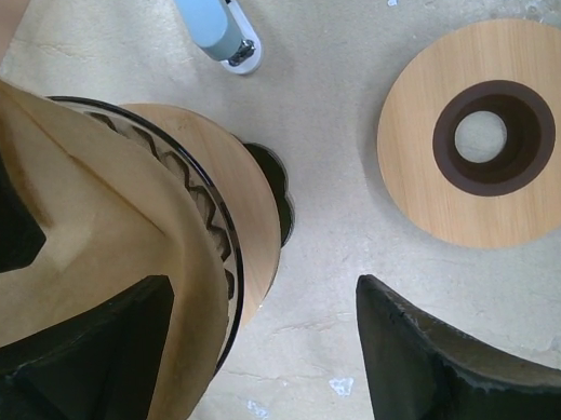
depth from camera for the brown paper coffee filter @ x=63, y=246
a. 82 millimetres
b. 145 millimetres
b

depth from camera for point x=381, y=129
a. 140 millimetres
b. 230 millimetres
b

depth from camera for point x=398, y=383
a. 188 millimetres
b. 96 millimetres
b

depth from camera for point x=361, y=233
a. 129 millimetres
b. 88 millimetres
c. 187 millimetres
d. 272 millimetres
d

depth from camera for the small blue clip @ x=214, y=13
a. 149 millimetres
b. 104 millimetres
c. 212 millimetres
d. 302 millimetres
c

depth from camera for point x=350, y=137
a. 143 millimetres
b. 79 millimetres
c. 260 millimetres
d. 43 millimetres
c

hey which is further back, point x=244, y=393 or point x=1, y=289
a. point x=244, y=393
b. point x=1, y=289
a

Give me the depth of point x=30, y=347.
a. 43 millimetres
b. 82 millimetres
b

